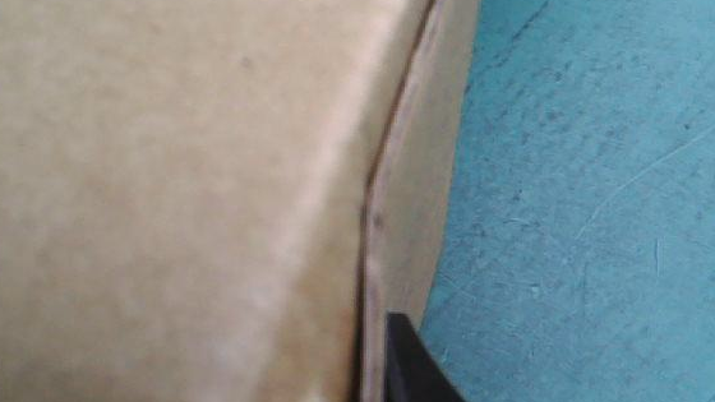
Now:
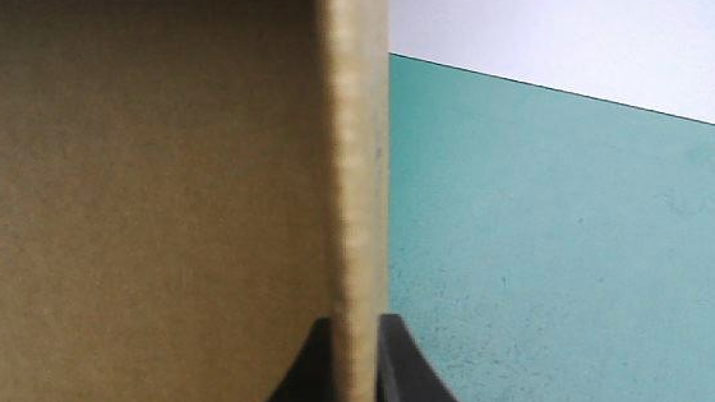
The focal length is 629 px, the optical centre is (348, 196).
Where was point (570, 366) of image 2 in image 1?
out of view
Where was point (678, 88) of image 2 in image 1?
out of view
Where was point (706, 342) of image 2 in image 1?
out of view
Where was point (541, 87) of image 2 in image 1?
out of view
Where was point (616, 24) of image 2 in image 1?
out of view
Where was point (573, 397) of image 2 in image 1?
out of view
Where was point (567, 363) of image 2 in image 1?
out of view
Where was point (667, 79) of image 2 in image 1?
out of view
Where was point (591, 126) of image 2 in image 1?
out of view
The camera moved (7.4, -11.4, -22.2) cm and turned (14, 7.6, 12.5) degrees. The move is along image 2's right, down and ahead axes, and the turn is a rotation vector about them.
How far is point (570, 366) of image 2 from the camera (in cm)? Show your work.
Match in image 1: out of view, so can't triangulate
Depth by eye ≈ 48.1 cm
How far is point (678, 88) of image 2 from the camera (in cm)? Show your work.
Match in image 1: out of view, so can't triangulate
Depth by eye ≈ 72.4 cm
